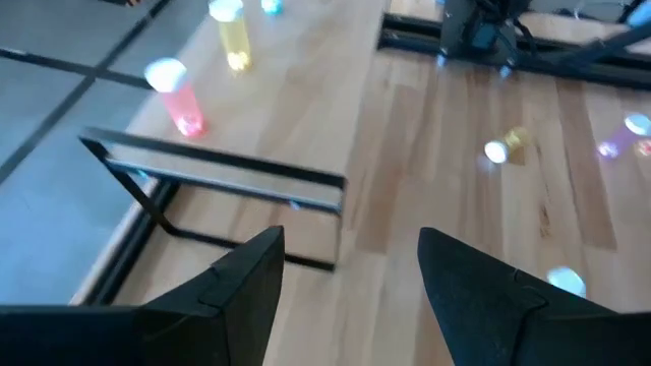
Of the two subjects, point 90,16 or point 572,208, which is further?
point 90,16

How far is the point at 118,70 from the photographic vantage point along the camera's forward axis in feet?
5.757

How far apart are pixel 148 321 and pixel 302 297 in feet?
1.113

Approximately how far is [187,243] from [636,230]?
0.544 m

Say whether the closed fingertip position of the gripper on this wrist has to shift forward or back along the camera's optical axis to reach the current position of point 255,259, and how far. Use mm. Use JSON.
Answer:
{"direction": "back", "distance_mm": 32}

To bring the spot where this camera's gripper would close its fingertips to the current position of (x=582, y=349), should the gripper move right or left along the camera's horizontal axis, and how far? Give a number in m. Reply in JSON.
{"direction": "right", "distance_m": 0.028}

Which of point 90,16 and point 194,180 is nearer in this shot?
point 194,180

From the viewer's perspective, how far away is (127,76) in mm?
1731

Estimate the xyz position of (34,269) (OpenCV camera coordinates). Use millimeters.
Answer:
(-1075, 308, 1193)

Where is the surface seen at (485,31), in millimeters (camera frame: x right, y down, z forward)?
(250, -245, 516)

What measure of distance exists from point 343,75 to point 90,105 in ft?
5.846

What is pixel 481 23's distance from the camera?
20.12 inches

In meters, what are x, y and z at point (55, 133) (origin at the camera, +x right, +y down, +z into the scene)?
(-1.266, -0.243, 1.515)

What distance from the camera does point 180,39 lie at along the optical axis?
1.895 m

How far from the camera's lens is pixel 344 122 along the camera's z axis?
11.51 inches

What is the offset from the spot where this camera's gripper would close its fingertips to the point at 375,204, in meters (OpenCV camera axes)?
(0.051, 0.005, 0.308)

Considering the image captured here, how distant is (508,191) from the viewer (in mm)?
428

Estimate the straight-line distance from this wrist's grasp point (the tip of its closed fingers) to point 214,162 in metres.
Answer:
0.159

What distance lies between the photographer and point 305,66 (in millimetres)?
331

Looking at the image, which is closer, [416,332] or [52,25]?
[416,332]

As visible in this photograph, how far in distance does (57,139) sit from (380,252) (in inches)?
68.40

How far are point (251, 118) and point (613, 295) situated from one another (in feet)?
1.413

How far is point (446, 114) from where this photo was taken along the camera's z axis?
499mm

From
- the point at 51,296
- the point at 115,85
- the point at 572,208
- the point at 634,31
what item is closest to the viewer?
the point at 572,208

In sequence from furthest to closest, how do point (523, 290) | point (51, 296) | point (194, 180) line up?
point (51, 296) → point (194, 180) → point (523, 290)

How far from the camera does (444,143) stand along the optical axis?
46.9 cm

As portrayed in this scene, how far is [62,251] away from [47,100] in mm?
885
